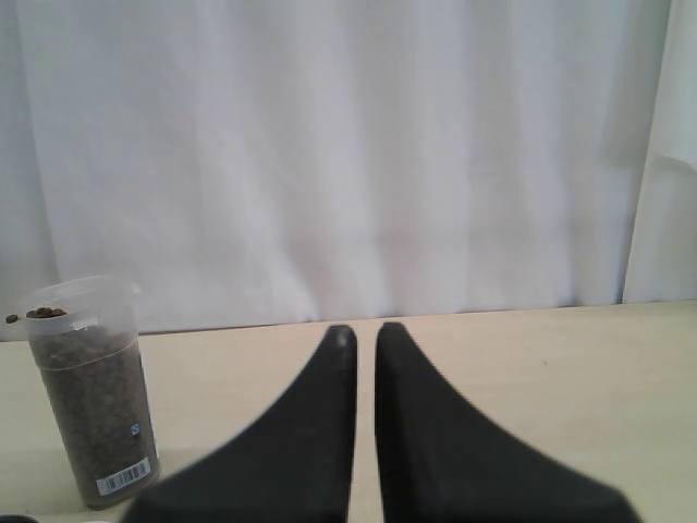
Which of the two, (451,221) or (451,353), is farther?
(451,221)

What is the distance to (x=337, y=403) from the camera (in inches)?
3.19

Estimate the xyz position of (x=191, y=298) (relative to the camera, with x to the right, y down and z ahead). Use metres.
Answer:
(-0.208, 0.078, 0.715)

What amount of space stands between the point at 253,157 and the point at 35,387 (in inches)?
14.32

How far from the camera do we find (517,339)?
2.108 ft

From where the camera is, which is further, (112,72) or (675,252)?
(675,252)

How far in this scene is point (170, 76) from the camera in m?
0.623

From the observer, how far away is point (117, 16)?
600 millimetres

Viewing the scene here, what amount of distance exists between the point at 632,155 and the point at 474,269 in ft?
0.776

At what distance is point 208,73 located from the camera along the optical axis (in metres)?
0.622

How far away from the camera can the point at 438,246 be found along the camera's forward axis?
2.294 feet

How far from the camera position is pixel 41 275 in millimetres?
699

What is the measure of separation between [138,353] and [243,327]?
29.8 cm

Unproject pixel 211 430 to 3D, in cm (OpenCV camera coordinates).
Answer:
(-12.9, 18.2, 51.4)

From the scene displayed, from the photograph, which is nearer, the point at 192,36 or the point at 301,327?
the point at 192,36

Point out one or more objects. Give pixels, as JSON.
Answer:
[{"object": "clear container", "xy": [93, 398]}]

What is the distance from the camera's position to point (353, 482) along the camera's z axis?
43.0 cm

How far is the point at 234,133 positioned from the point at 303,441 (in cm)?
61.0
